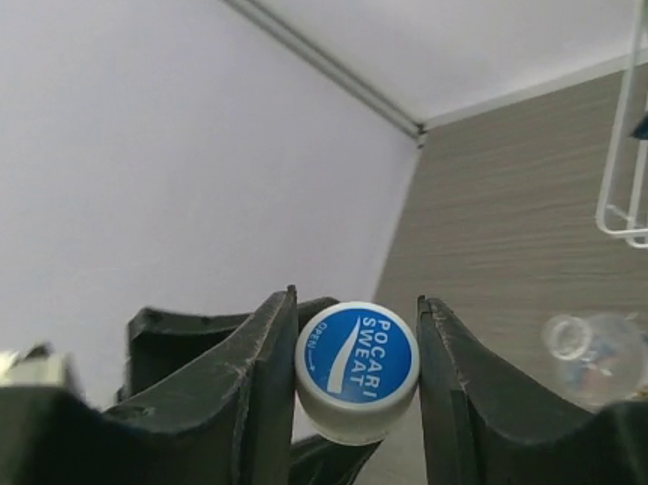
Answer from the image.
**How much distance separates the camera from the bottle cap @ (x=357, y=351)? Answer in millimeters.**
132

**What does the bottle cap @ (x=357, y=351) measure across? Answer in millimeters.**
27

